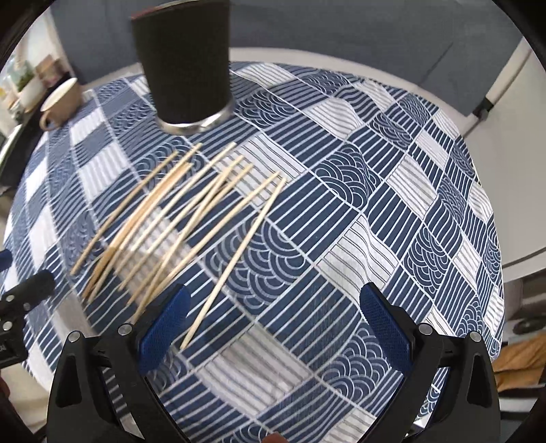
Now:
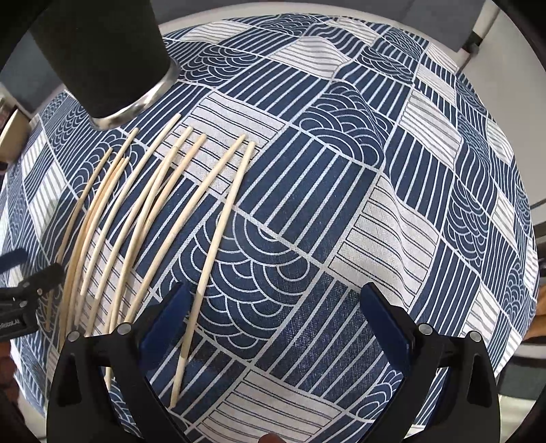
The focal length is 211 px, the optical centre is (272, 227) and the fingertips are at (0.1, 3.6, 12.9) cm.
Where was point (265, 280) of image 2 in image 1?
[276, 265]
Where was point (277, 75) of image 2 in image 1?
[307, 130]
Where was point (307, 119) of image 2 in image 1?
[321, 169]
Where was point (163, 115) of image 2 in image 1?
[222, 139]
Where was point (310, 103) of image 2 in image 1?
[326, 157]
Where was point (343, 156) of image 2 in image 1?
[339, 198]
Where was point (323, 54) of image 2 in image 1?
[343, 117]
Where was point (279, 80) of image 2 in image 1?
[308, 134]
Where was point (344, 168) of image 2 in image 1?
[338, 206]
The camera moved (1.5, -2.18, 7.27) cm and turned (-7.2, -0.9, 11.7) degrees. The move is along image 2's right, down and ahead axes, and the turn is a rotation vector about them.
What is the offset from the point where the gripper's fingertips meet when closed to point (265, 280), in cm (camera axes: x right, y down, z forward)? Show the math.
Match in image 1: (276, 265)
Lens distortion: small
Without the rotation = (276, 265) rotated by (7.2, 0.9, -11.7) degrees = (284, 236)
Parallax in y = 236 − 280 = -44 px
Pixels from centre = 236 − 227 = 9 px
Depth = (focal length × move down − pixels from centre × move ahead) / parallax = (211 × (-2.18) − 9 × 7.27) / (-44) = (-459.98 − 65.43) / (-44) = -525.41 / (-44) = 11.9 cm
Right of the camera = (x − centre x) × depth / focal length = (265 − 272) × 11.9 / 211 = -0.4 cm
Down from the camera = (y − centre y) × depth / focal length = (280 − 227) × 11.9 / 211 = 3.0 cm
From the fingertips = (right, down, depth) − fingertips = (-0.4, 3.0, 11.9) − (0.1, 3.6, 12.9) = (-0.5, -0.6, -1.0) cm
Between the fingers? yes
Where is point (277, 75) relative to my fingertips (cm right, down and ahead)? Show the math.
Match in image 1: (307, 130)
Lens distortion: too large to triangulate
Depth ≈ 15.7 cm
Right of the camera ≈ 0.5 cm
Down from the camera ≈ -14.0 cm
From the fingertips = (right, down, depth) − fingertips = (0.5, -14.0, 15.7) − (0.1, 3.6, 12.9) = (0.4, -17.6, 2.8) cm
Between the fingers? no
